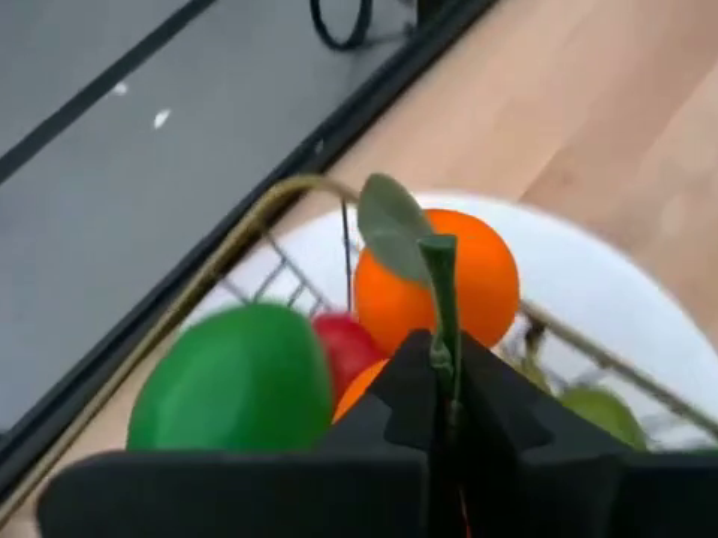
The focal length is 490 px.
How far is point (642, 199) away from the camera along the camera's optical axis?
0.305 m

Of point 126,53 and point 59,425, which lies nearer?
point 59,425

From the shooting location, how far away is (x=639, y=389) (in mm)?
256

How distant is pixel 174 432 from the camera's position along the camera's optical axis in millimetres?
154

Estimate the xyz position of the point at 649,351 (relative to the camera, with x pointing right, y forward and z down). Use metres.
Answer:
(0.172, 0.271, 0.049)

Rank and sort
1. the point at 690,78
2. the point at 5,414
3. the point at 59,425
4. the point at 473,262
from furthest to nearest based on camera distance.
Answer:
the point at 5,414 → the point at 690,78 → the point at 59,425 → the point at 473,262

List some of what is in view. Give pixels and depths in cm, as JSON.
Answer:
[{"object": "stemmed orange", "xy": [440, 284], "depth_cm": 9.1}]

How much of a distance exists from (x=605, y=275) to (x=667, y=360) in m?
0.061

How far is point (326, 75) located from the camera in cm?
140.6

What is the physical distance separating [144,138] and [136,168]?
96 millimetres

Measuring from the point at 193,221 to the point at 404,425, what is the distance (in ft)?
4.356

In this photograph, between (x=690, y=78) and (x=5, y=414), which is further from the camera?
(x=5, y=414)

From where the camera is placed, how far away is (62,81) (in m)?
1.525

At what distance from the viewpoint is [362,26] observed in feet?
4.564

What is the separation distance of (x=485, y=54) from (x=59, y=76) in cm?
160.0

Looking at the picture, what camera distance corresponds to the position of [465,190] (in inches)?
12.65

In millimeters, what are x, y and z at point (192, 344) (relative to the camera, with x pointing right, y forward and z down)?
(-57, 170, 26)

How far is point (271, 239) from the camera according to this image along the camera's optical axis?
317 mm
